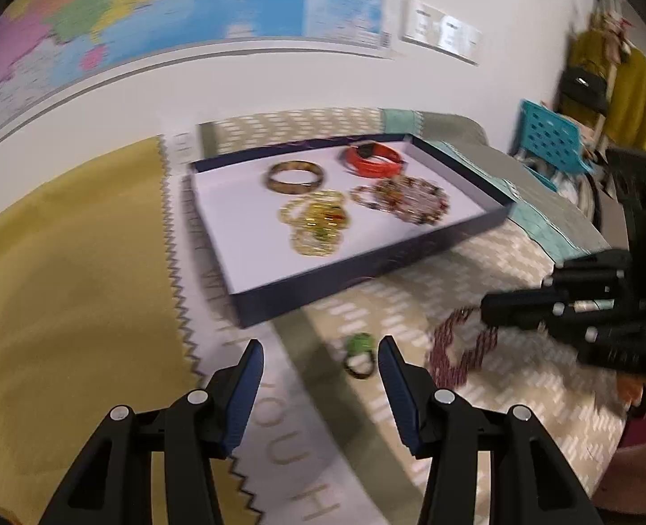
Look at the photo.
> how far is pixel (152, 414) from pixel (127, 213) in real life
Reply in plain English.
Going straight from pixel (127, 213) to pixel (152, 414) covers 246 millimetres.
> How far from pixel (523, 218) is pixel (158, 355)? Reply in plain English.
The Euclidean distance from pixel (158, 355) to pixel (523, 218) measures 403 millimetres.
> Going by depth from the camera, is pixel (127, 213) the nearer one relative to pixel (168, 123)? Yes or no?
yes
> Depth estimate for pixel (523, 218), please. Reply in plain English.
The camera sees pixel (523, 218) at a depth of 284 millimetres.
